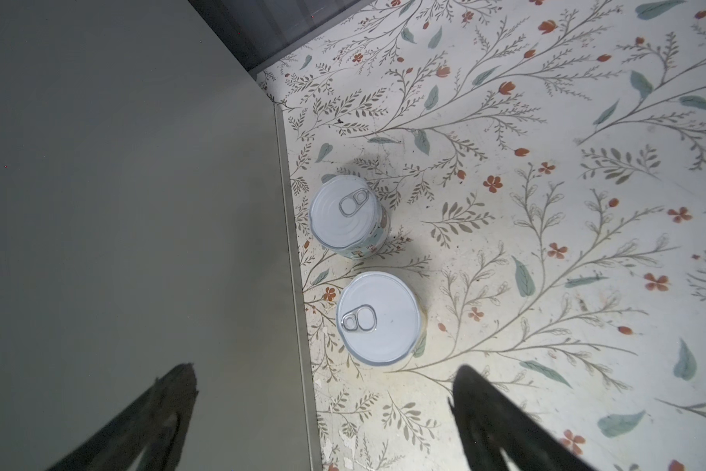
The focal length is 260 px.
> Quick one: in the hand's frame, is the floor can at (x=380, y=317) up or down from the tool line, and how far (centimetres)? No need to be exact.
It's 8 centimeters down in the gripper's frame.
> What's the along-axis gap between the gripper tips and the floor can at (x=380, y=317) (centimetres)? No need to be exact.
Around 11 centimeters to go.
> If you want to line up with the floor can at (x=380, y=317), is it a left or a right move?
Confirmed: right.
